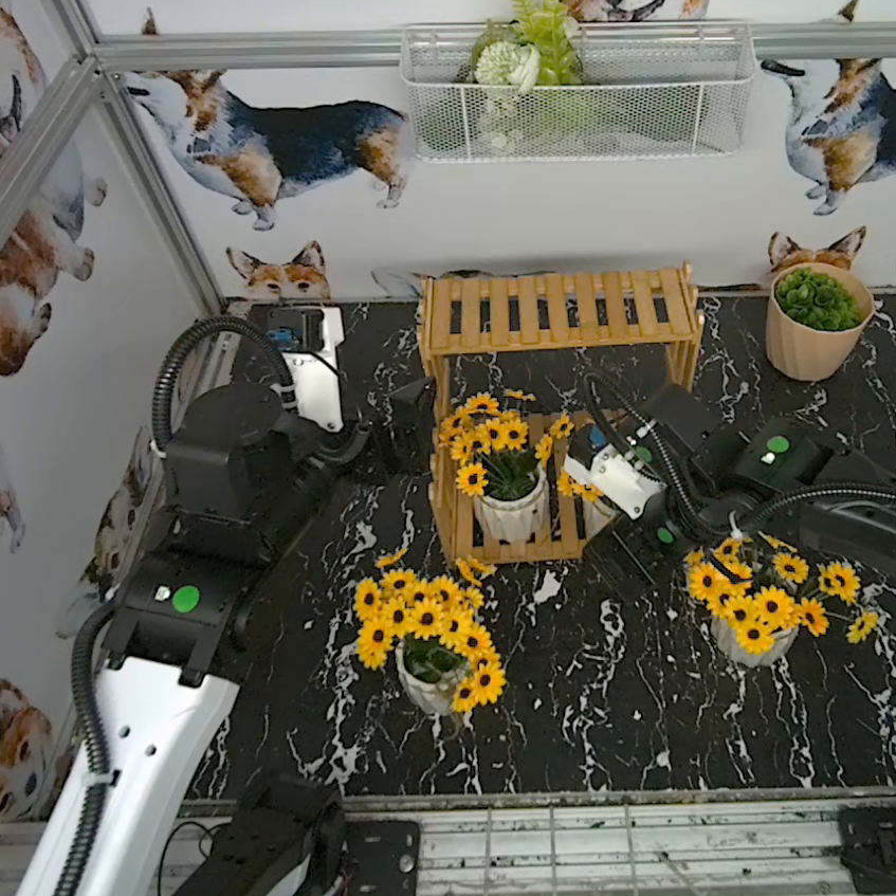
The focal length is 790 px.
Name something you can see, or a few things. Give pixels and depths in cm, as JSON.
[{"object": "green fern white flower", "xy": [537, 47], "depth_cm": 83.5}, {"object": "white wire mesh basket", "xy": [671, 89], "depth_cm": 86.0}]
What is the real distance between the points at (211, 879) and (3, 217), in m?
0.63
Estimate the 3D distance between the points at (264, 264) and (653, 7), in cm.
69.1
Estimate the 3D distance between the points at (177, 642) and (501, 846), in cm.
47.5
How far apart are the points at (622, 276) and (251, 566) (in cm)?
51.2
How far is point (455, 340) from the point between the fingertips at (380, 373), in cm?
14.9
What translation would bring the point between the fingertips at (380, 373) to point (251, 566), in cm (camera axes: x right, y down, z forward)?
-4.1, 12.0, -18.1
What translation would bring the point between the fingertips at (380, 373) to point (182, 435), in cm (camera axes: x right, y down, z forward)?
-6.9, 3.5, -21.2
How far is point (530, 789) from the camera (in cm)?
79.8
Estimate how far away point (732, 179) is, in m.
1.12
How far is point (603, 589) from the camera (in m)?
0.69
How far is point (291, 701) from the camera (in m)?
0.86
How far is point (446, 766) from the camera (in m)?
0.81
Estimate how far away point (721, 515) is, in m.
0.58
